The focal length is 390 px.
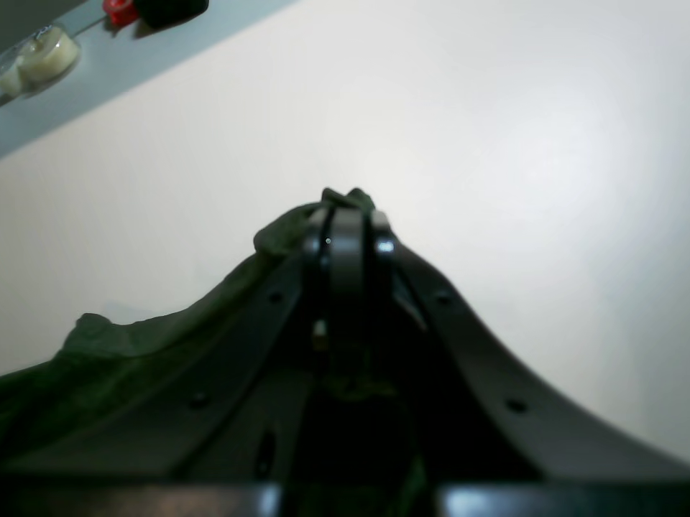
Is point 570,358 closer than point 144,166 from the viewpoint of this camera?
Yes

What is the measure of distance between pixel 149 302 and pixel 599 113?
30.3 cm

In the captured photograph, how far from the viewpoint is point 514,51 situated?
0.269m

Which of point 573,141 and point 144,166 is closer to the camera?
point 573,141

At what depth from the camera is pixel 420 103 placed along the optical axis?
0.272 meters

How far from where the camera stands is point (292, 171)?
277mm

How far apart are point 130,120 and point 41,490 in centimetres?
38.9

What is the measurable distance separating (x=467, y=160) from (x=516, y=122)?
0.133 ft

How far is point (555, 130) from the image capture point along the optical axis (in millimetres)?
232

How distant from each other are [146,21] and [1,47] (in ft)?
0.806

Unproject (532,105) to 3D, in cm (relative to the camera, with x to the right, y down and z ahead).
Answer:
(11.9, -9.8, 24.5)

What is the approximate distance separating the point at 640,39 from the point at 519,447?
0.308 metres

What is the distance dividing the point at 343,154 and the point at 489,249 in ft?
0.392

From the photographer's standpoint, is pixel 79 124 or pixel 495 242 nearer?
pixel 495 242

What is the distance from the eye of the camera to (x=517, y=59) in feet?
0.871

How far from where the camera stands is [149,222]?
294mm

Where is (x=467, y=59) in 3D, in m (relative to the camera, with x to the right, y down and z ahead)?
(0.088, -0.142, 0.279)

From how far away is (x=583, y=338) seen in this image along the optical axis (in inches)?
7.00

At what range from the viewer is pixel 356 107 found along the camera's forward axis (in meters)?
0.287

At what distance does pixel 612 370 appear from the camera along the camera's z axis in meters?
0.169

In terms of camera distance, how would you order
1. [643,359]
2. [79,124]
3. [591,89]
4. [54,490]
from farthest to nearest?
[79,124] → [591,89] → [643,359] → [54,490]

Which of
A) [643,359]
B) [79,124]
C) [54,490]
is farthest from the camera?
[79,124]

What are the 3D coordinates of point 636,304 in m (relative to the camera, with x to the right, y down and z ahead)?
(0.136, 0.021, 0.178)
